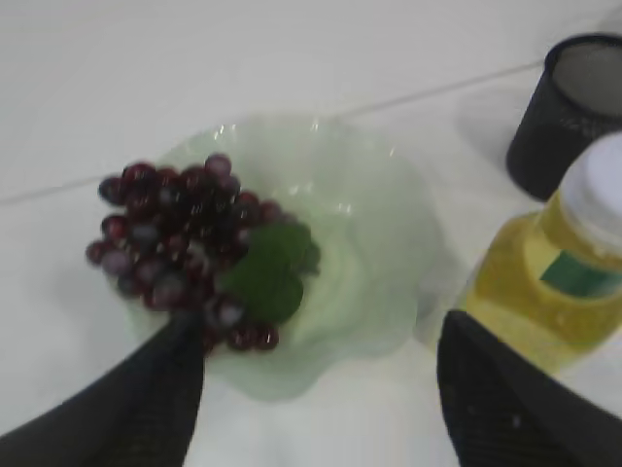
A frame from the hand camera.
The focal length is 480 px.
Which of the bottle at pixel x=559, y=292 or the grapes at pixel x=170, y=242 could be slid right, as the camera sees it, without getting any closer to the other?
the bottle
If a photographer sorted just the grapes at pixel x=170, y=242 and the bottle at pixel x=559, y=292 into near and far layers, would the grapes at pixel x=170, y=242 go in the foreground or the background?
the background
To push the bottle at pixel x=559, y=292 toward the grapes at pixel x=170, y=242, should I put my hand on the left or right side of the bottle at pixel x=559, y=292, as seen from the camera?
right
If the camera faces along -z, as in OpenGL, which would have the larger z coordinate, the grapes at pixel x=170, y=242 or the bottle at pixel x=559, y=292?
the bottle
